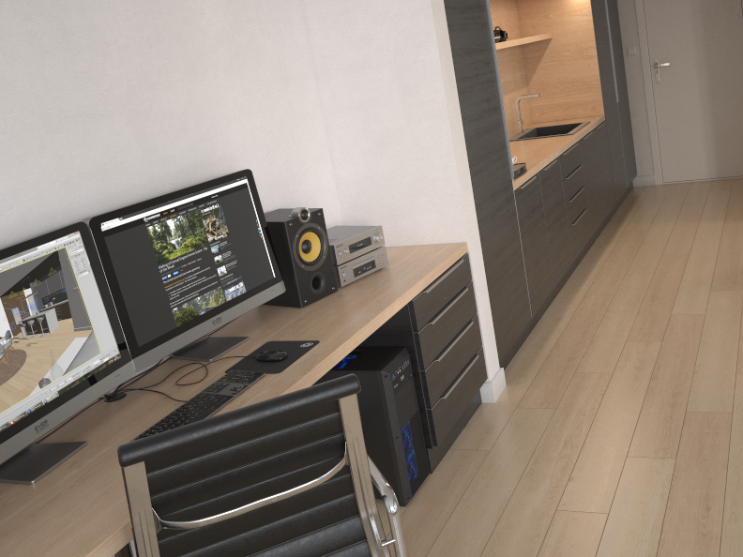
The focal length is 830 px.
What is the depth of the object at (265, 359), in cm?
256.0
